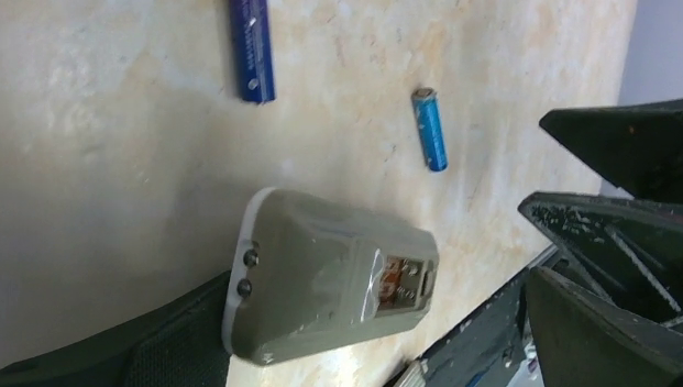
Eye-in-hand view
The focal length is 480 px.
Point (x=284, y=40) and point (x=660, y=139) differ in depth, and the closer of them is point (x=284, y=40).
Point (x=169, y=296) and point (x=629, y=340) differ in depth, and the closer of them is point (x=629, y=340).
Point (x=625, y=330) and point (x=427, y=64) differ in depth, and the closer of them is point (x=625, y=330).
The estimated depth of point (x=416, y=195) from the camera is 24 cm.
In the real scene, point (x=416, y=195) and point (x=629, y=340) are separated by 16 cm, point to point.
